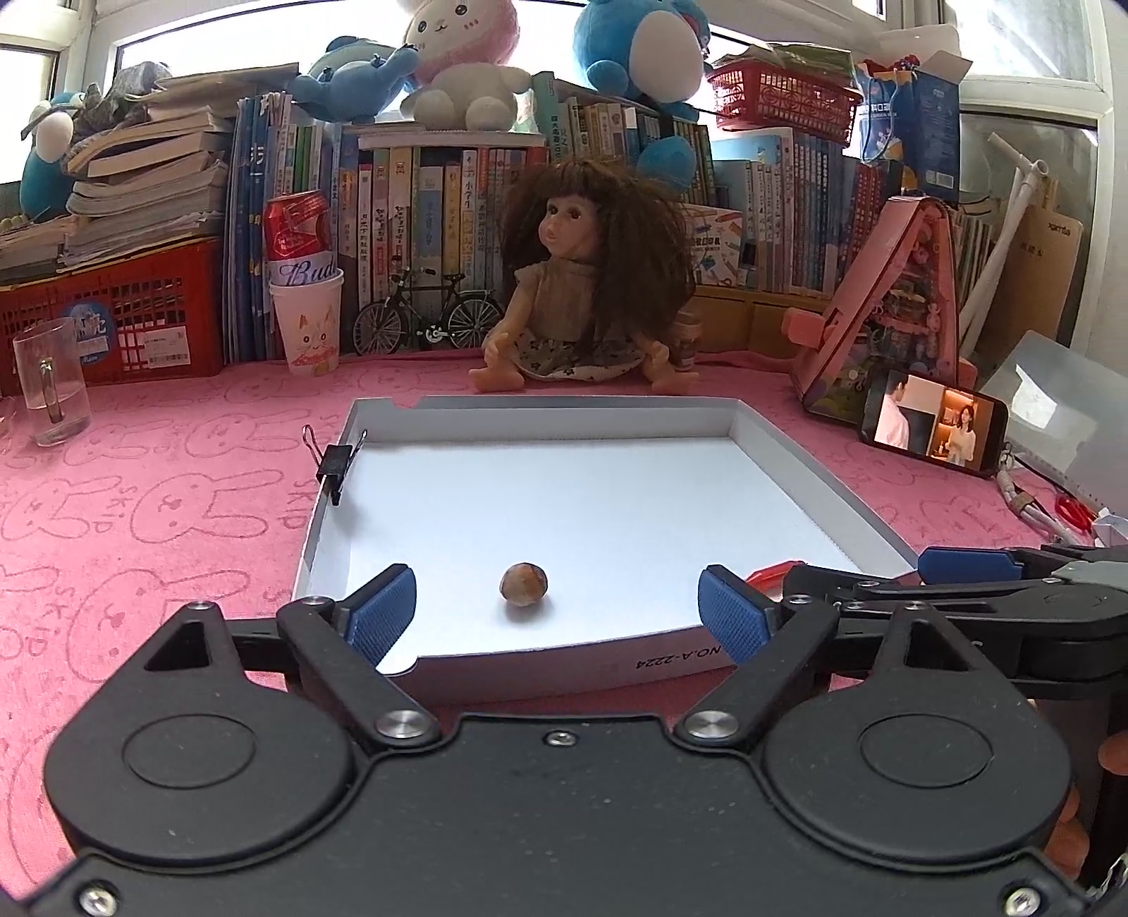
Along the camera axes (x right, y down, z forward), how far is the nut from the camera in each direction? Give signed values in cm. (-1.6, 6.0, 22.5)
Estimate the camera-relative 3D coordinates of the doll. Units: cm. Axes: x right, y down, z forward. (3.0, -15.4, 48.2)
